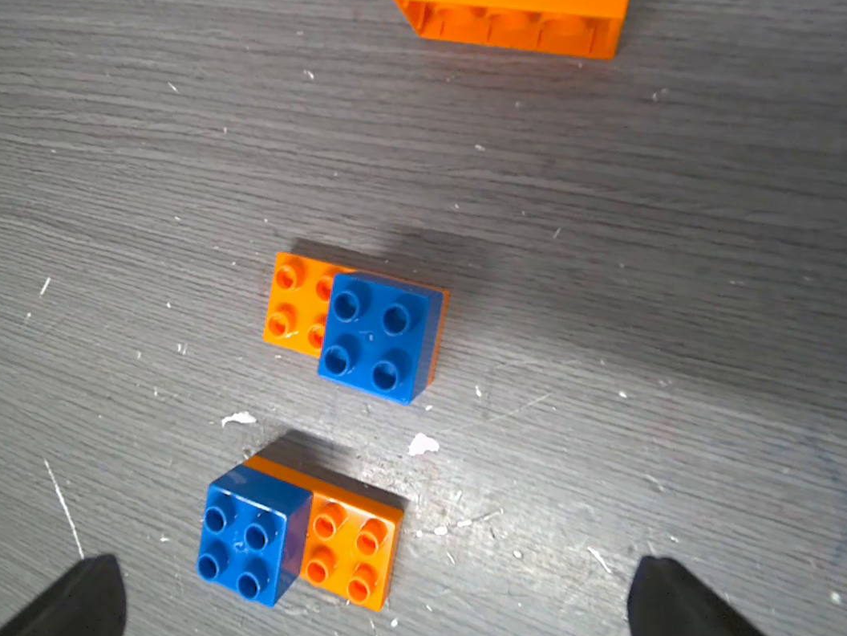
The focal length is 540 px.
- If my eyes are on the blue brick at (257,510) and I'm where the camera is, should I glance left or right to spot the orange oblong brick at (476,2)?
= right
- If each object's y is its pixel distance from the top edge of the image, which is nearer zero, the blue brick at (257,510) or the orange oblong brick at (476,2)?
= the orange oblong brick
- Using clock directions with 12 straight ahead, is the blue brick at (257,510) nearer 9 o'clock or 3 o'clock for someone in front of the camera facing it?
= 3 o'clock
